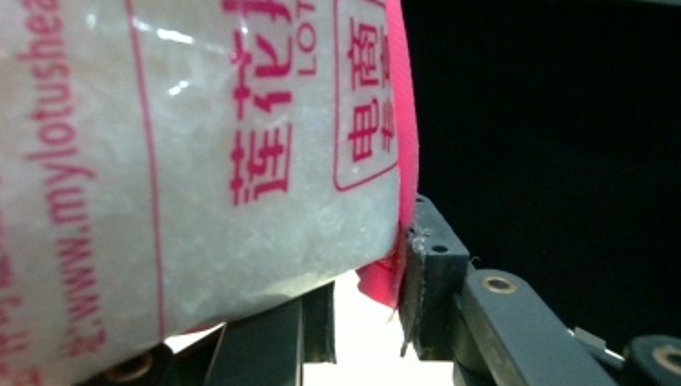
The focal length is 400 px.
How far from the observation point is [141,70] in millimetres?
41

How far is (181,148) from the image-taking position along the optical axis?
45 mm

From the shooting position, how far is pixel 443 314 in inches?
3.09

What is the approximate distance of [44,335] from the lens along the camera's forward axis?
4.4 centimetres

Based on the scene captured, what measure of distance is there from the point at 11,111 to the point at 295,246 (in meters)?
0.039

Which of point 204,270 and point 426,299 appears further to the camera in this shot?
point 426,299

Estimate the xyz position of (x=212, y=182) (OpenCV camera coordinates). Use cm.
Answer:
(-1.6, -0.1, 4.9)

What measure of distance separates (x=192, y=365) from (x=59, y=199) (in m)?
0.034

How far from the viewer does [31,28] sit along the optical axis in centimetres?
3.6

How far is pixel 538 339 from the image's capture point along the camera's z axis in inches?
2.32

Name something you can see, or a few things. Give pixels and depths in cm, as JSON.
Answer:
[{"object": "bag", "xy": [168, 159], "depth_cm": 4.4}]

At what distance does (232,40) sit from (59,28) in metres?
0.017

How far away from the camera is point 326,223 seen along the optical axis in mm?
64

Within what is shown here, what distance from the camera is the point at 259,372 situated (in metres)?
0.053

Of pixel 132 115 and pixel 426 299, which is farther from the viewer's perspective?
pixel 426 299

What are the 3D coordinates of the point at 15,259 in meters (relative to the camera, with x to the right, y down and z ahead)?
(-0.033, 0.007, 0.039)

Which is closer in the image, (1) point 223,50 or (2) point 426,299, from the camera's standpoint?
(1) point 223,50
